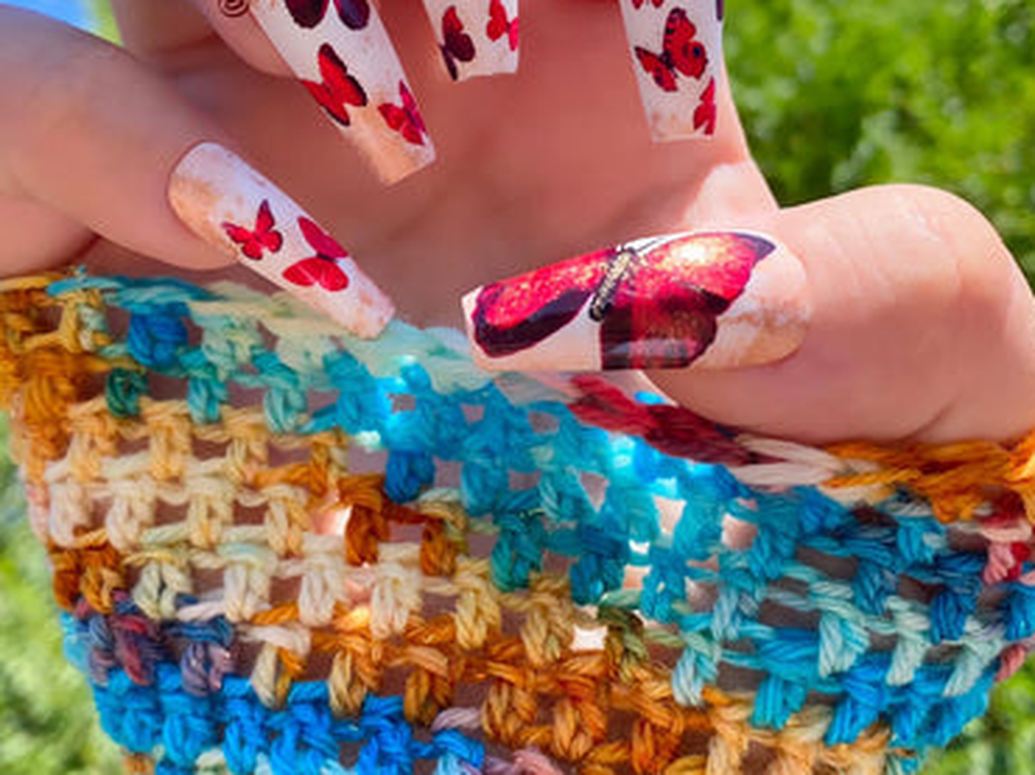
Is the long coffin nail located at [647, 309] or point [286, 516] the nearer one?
the long coffin nail located at [647, 309]
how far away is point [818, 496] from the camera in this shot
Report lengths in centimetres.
17.1 centimetres
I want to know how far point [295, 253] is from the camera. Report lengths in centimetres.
16.6 centimetres
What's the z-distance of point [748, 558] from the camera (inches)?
6.9 inches
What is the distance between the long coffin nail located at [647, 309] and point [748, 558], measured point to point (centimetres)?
3.5 centimetres
